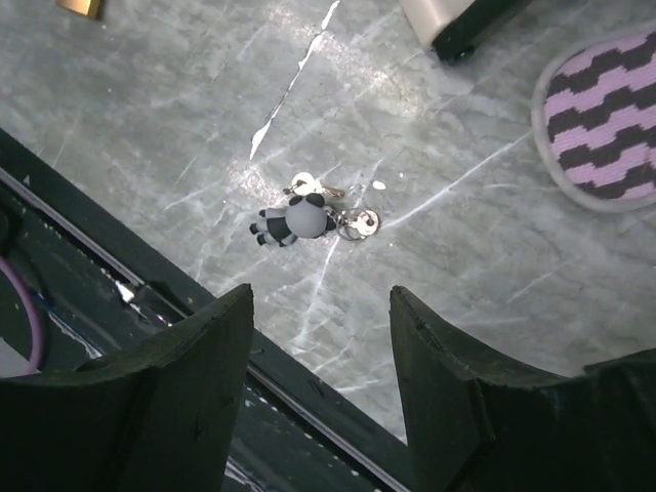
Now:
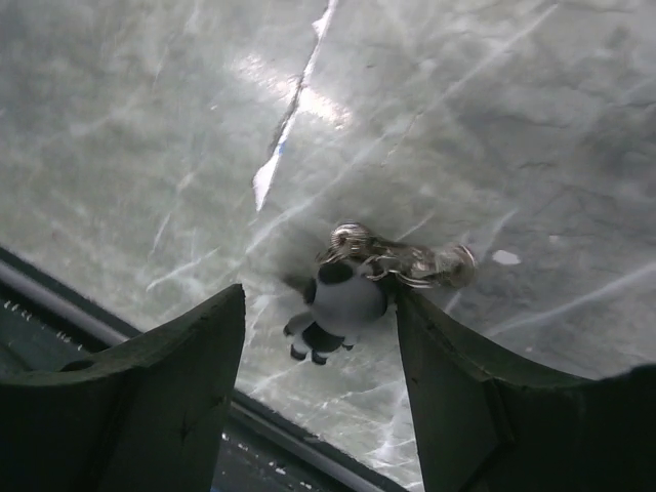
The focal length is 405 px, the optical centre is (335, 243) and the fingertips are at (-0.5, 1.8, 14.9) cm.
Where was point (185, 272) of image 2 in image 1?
[195, 196]
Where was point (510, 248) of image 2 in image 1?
[381, 179]
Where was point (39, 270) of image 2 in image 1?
[87, 196]
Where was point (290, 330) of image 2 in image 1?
[254, 230]
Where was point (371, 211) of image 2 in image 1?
[313, 157]
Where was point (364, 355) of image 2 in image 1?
[297, 254]
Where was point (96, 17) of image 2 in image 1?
[190, 47]
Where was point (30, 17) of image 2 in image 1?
[151, 44]
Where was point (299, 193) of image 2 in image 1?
[276, 146]
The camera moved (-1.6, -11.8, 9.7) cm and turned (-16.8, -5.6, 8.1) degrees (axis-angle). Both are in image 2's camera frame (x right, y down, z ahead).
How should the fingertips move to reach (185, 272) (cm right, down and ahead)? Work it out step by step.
Same point in image 1: (195, 196)
Lens distortion: small
Without the rotation = (195, 196) rotated by (16.8, 5.6, -8.1) degrees = (216, 91)
Parallax in y = 91 − 272 = -181 px
Pixels from centre = 91 − 243 = -152 px
Depth = (focal length × move down − pixels from centre × move ahead) ÷ parallax = (405 × (-11.8) − (-152) × 9.7) ÷ (-181) = (-4779 − (-1474.4)) ÷ (-181) = -3304.6 ÷ (-181) = 18.3 cm
Right of the camera = (x − centre x) × depth ÷ focal length = (185 − 335) × 18.3 ÷ 405 = -6.8 cm
Down from the camera = (y − centre y) × depth ÷ focal length = (272 − 243) × 18.3 ÷ 405 = 1.3 cm
Offset = (right, down, depth) − fingertips = (-6.8, 1.3, 18.3) − (-0.5, 1.8, 14.9) = (-6.3, -0.5, 3.4) cm
Between the fingers? no
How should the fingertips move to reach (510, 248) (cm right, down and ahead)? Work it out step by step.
Same point in image 1: (381, 179)
Lens distortion: small
Without the rotation = (381, 179) rotated by (16.8, 5.6, -8.1) degrees = (409, 36)
Parallax in y = 36 − 248 = -212 px
Pixels from centre = 36 − 243 = -207 px
Depth = (focal length × move down − pixels from centre × move ahead) ÷ parallax = (405 × (-11.8) − (-207) × 9.7) ÷ (-212) = (-4779 − (-2007.9)) ÷ (-212) = -2771.1 ÷ (-212) = 13.1 cm
Right of the camera = (x − centre x) × depth ÷ focal length = (510 − 335) × 13.1 ÷ 405 = 5.7 cm
Down from the camera = (y − centre y) × depth ÷ focal length = (248 − 243) × 13.1 ÷ 405 = 0.2 cm
Offset = (right, down, depth) − fingertips = (5.7, 0.2, 13.1) − (-0.5, 1.8, 14.9) = (6.2, -1.6, -1.8) cm
Between the fingers? no
